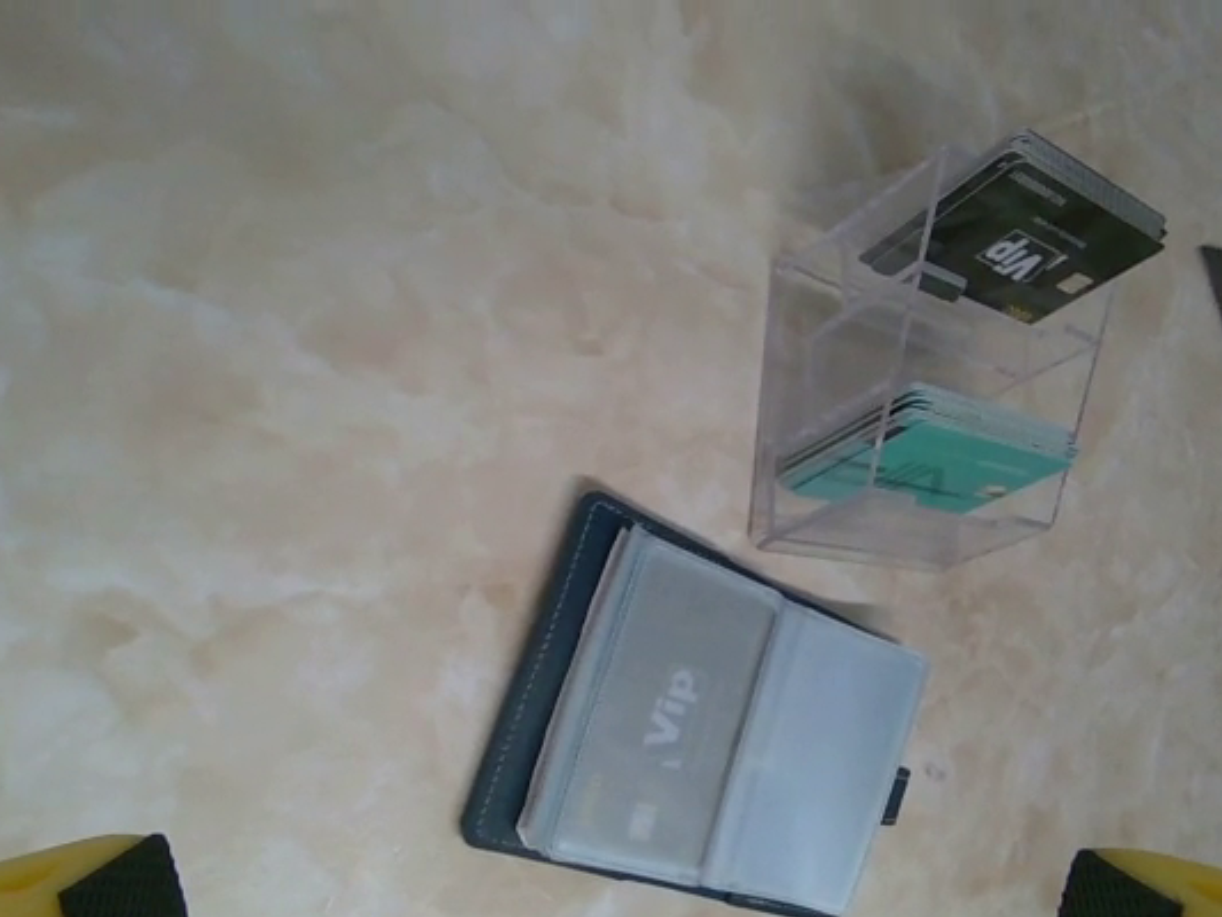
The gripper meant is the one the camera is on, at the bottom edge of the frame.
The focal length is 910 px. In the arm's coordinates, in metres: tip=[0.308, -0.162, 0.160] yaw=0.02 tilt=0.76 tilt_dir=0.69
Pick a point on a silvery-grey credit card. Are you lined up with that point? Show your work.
Silvery-grey credit card: pixel (661, 711)
Going straight down, the gripper lands at: (249, 694)
Offset right in the picture ≈ 0.113 m
Offset up in the picture ≈ -0.013 m
Picture right, in the arm's axes = (cos(yaw), sin(yaw)) = (cos(0.02), sin(0.02)) = (1.000, 0.020)
Picture up, in the arm's axes = (-sin(yaw), cos(yaw)) = (-0.020, 1.000)
Move = offset right × picture right + offset up × picture up = 0.113 × (1.000, 0.020) + (-0.013) × (-0.020, 1.000) = (0.113, -0.011) m
Target = tip + move = (0.308, -0.162) + (0.113, -0.011) = (0.421, -0.173) m
Distance to move = √(0.113² + (-0.011)²) = 0.114 m
Lined up (within 0.02 m)? 0.114 ≥ 0.02, so no
